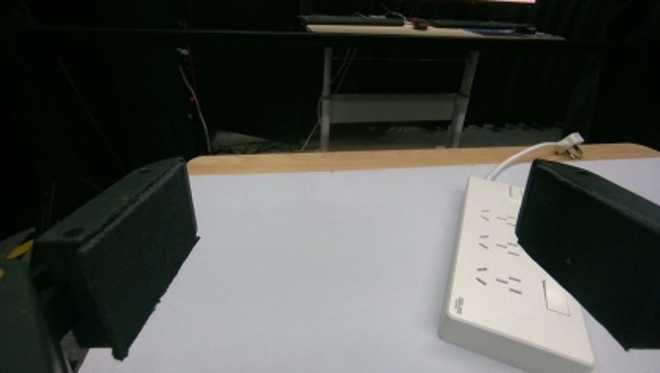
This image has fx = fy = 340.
> i need the depth for the strip at (509, 272)
0.26 m
> Under 2 m from the camera, the surface at (576, 124)? Reply YES or NO.
YES
> So how far is the surface at (195, 60) from the strip at (509, 272)?
2.04 m
> Camera distance of the surface at (390, 35)?
1.09 m
> How far is the surface at (297, 236) from where the picture was taken?
0.33 m
